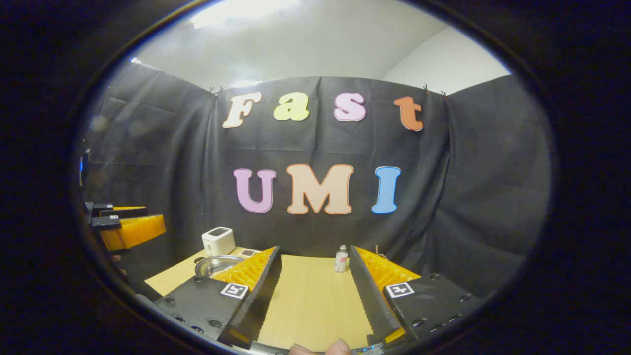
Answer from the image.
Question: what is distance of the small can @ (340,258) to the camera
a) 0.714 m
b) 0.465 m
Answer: a

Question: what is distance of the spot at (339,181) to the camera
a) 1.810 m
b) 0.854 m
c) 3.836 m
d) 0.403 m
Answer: b

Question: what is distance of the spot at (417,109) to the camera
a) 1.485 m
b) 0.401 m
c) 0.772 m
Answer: c

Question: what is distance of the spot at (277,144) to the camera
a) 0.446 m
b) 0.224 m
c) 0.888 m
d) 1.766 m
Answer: c

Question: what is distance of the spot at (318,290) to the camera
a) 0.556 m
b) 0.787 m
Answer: a

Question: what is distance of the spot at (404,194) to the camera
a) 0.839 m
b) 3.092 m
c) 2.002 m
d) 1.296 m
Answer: a

